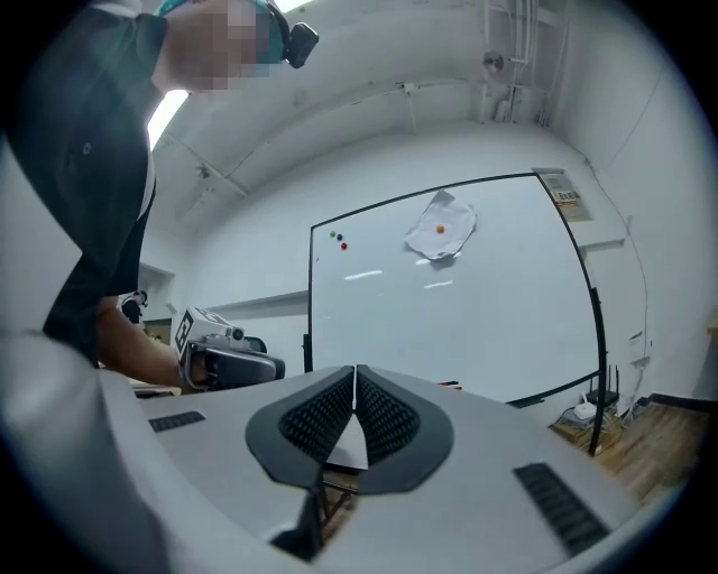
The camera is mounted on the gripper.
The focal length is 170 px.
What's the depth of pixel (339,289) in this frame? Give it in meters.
0.723
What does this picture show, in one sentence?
A wide-angle camera behind a gripper's dark fingers shows a person with a hand-held device standing near a large whiteboard in a white room.
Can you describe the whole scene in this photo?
A fisheye view looks out over a gripper with dark, textured fingers toward a framed whiteboard, which has a crumpled white sheet held up by an orange magnet. On the left, a person in a dark shirt and teal headwear holds another device with a black-and-white marker on it. The room has white walls, a white ceiling with pipes and lights, and a patch of wood-look floor on the right.
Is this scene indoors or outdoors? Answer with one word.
Indoors
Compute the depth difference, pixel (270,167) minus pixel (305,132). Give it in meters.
0.322
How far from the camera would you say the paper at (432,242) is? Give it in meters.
0.615
